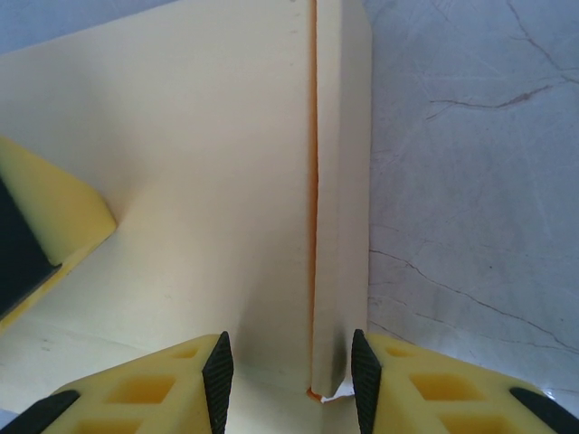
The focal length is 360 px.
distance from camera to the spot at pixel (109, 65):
11 cm.
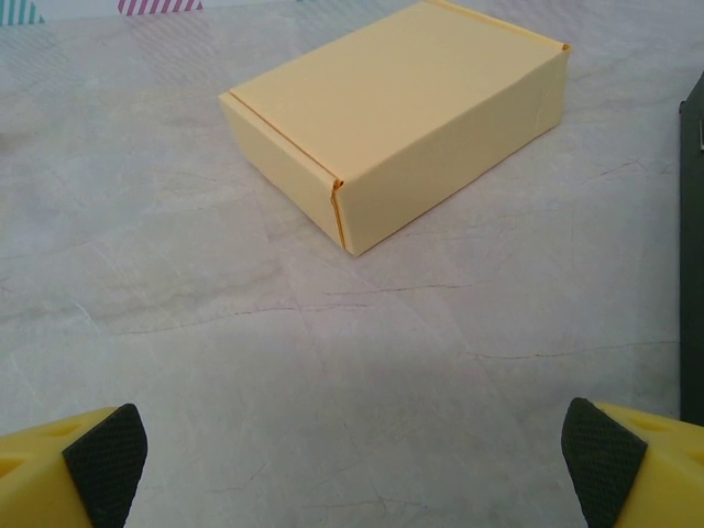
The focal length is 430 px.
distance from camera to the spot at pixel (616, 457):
8 cm.
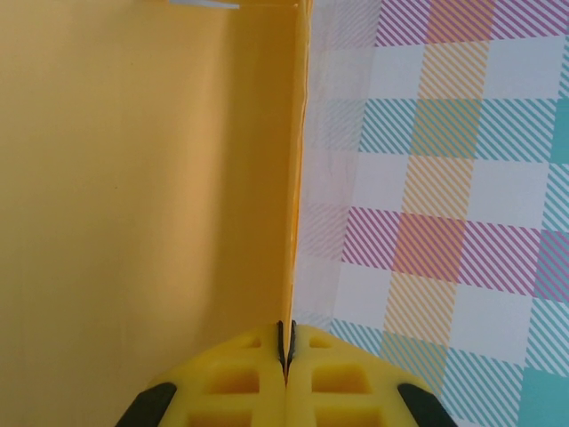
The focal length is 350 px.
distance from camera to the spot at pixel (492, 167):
48 cm.
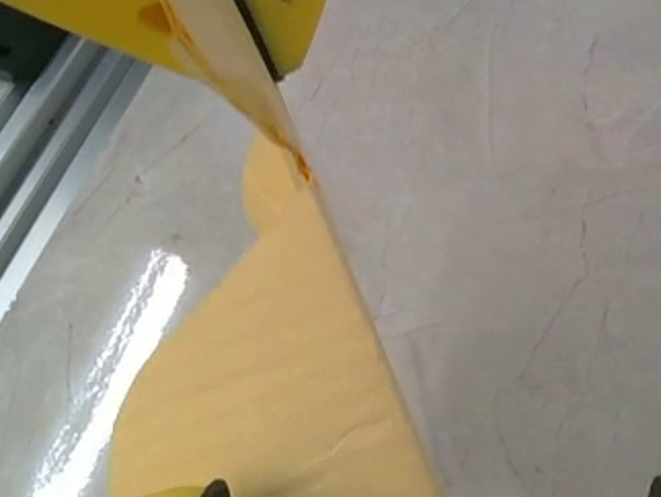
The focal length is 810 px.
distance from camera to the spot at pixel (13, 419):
34 cm.
